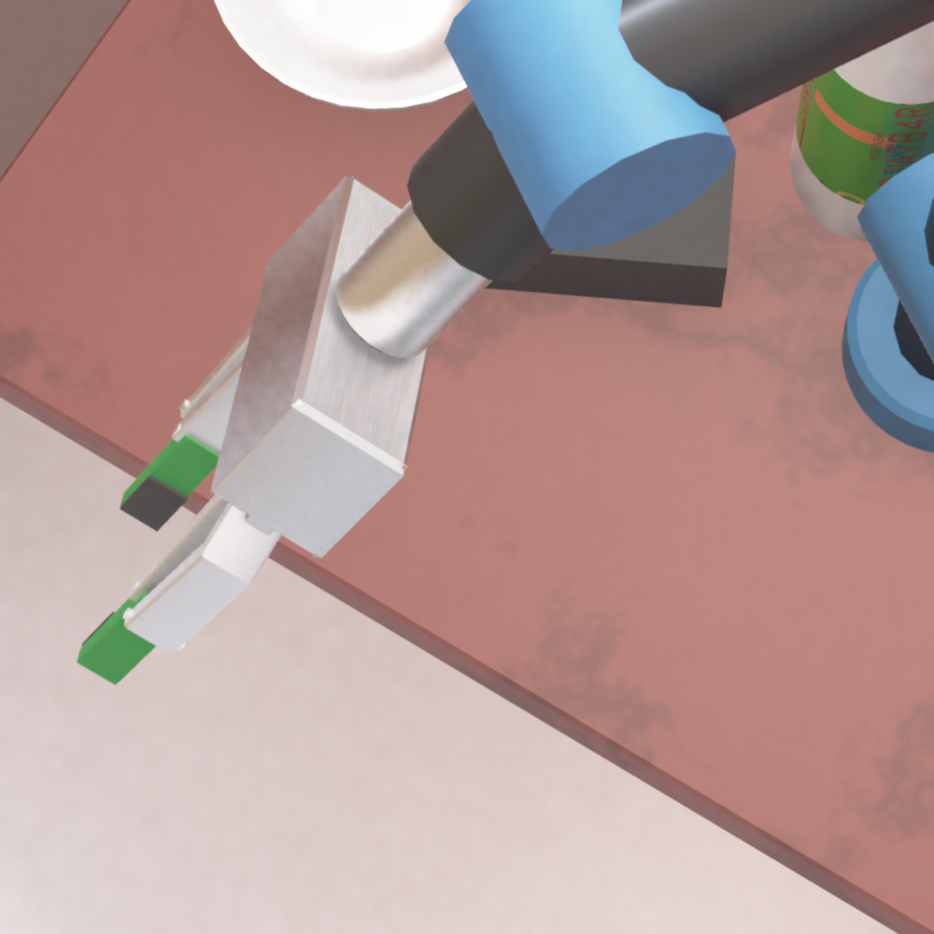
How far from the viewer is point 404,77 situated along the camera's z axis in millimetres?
1809

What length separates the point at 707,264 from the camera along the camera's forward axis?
1.737 metres

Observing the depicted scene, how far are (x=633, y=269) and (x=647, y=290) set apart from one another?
2.5 centimetres

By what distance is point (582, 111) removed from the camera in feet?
4.387

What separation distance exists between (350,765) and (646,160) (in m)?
1.211

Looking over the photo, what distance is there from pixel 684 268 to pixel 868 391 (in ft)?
0.318

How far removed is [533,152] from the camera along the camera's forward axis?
1.348m

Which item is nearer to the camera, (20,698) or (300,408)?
(300,408)

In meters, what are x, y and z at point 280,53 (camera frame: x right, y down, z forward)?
(-0.085, -0.188, 1.803)

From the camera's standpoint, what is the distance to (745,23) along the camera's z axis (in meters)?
1.334

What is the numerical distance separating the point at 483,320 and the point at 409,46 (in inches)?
5.43

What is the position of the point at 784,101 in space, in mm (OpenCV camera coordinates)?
(145, -167, 1814)

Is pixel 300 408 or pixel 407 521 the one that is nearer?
pixel 300 408

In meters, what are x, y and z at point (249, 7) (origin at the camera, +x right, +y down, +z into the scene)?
(-0.099, -0.210, 1.808)

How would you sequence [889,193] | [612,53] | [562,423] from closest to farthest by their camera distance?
[612,53] → [889,193] → [562,423]

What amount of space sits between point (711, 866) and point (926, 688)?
78.0cm

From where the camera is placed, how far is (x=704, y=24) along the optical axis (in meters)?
1.336

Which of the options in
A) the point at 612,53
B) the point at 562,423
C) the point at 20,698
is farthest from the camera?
the point at 20,698

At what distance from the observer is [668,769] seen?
1711 mm

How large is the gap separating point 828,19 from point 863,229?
0.351 m

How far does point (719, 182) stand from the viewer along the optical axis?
1750 mm

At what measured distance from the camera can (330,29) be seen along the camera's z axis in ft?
5.979

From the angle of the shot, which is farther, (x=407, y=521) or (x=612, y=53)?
(x=407, y=521)
